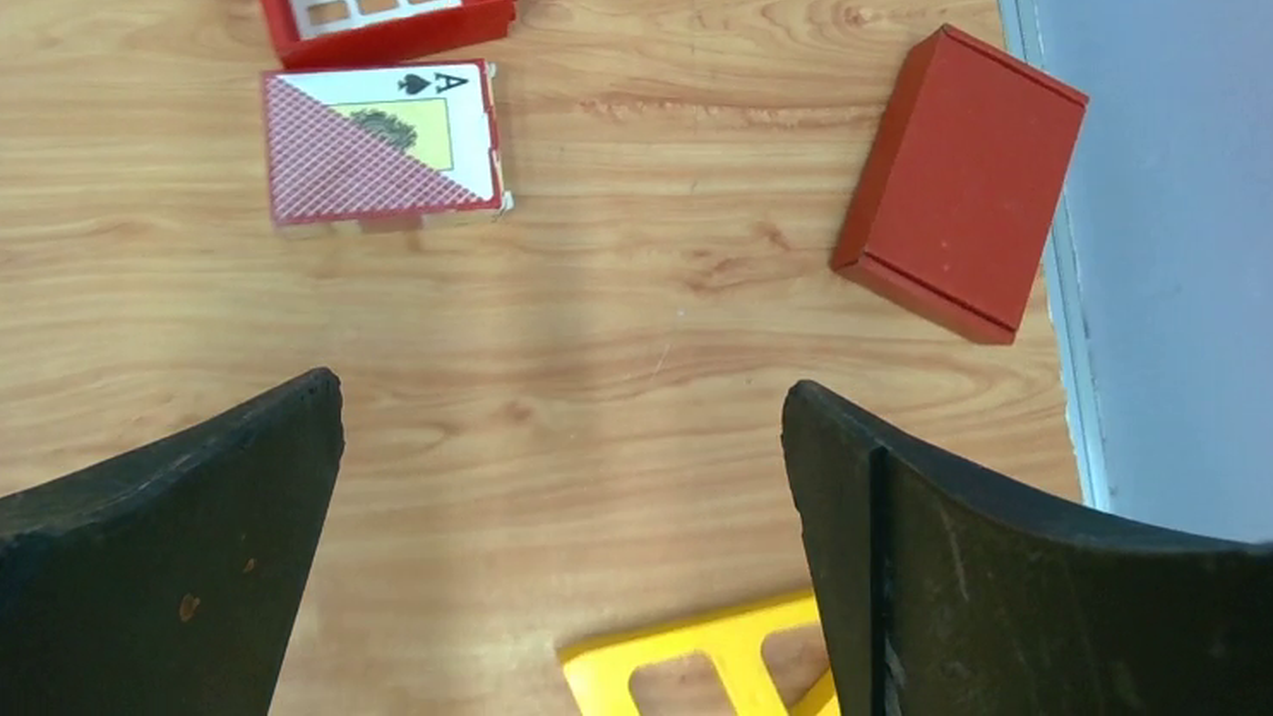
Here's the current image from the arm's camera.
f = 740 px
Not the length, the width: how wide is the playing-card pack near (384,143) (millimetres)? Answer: 62 millimetres
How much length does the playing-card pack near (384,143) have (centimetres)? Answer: 8.8 centimetres
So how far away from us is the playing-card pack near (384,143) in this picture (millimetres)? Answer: 295 millimetres
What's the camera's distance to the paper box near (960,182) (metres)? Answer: 0.330 metres
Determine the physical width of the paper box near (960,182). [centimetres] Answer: 8.7 centimetres
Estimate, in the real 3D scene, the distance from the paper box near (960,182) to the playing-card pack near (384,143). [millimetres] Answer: 252 millimetres
